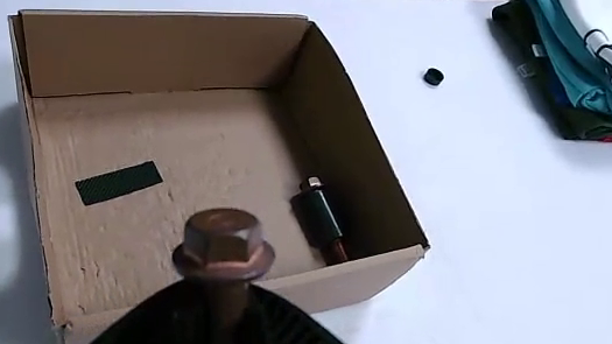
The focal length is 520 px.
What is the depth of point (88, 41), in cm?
31.9
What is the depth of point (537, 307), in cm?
36.2
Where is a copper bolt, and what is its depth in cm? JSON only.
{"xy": [223, 247], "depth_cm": 10.1}
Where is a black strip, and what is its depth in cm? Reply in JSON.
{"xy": [118, 182], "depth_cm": 33.0}
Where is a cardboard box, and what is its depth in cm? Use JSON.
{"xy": [360, 184], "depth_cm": 34.6}
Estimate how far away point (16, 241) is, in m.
0.295
